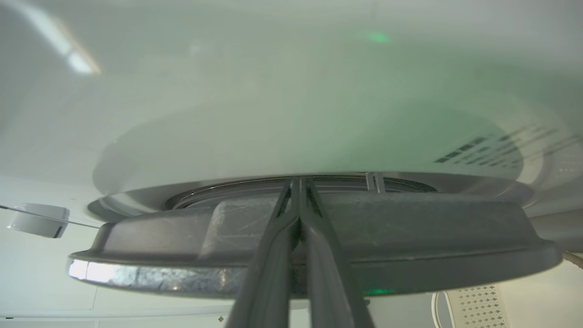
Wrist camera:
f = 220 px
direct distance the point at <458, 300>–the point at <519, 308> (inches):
4
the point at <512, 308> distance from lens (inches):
16
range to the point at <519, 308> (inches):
16
